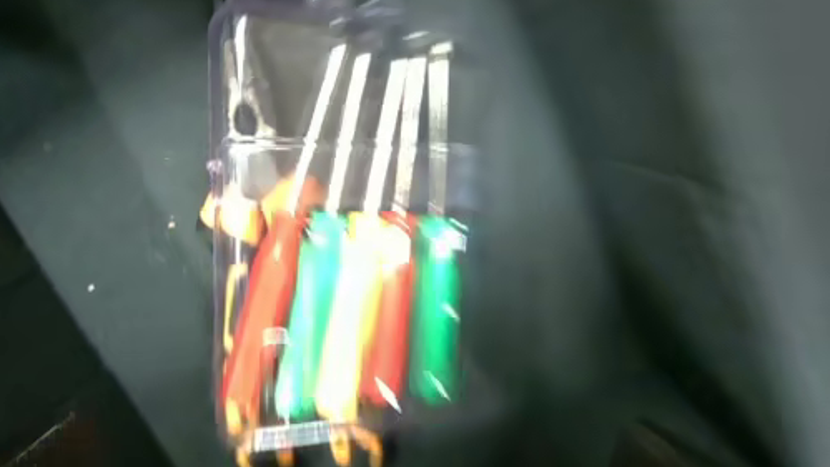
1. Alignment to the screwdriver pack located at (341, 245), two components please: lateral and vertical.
0.3 cm left, 1.0 cm up.
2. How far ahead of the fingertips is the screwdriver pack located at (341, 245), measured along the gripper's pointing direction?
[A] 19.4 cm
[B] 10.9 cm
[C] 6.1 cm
[C] 6.1 cm
